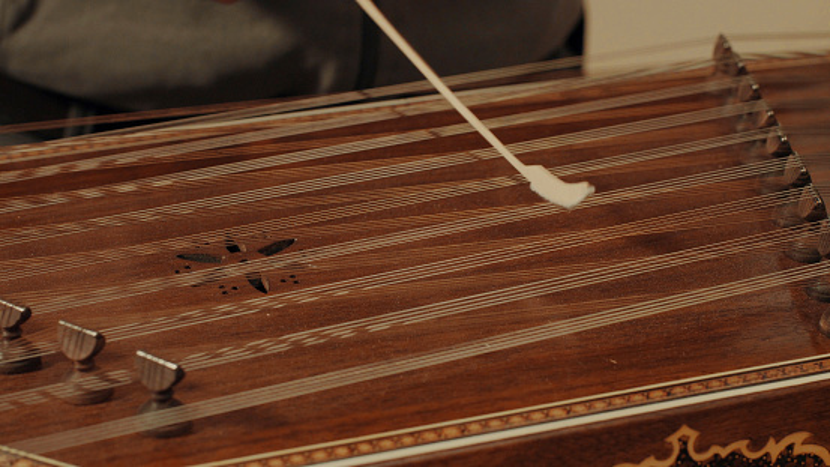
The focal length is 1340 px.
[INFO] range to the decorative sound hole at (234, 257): 23 inches
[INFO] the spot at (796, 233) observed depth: 23 inches
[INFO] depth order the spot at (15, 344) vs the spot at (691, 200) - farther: the spot at (691, 200)
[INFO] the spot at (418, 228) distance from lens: 24 inches
